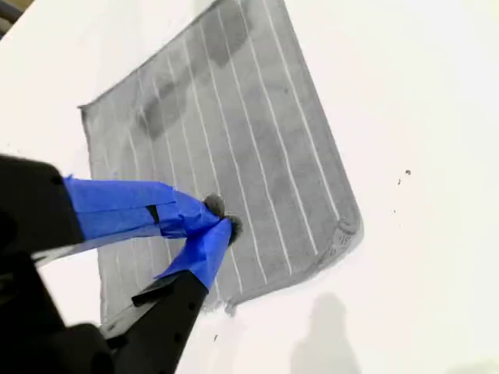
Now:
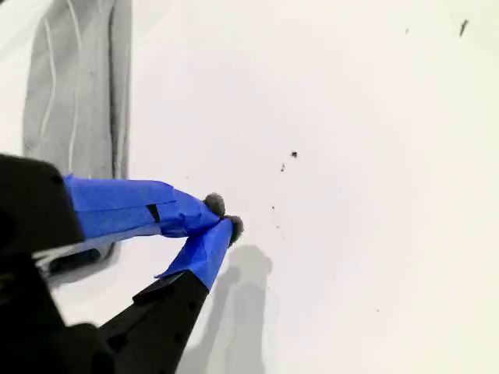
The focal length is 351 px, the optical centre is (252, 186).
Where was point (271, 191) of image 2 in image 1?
[385, 198]
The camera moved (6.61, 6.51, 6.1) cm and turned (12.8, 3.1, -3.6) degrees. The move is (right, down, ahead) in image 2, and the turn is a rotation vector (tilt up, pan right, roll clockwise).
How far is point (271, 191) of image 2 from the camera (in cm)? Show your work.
Same point in image 1: (385, 198)
Lens distortion: small
With the camera's turn undone = (385, 198) rotated by (-12.8, -3.1, 3.6) degrees = (364, 285)
Disparity in y = 285 - 191 = 94 px
Pixels from centre = 285 - 186 = 99 px
Depth = (focal length * move down - pixels from centre * move ahead) / disparity = (351 * 6.51 - 99 * 6.1) / 94 = (2285.01 - 603.9) / 94 = 1681.11 / 94 = 17.9 cm
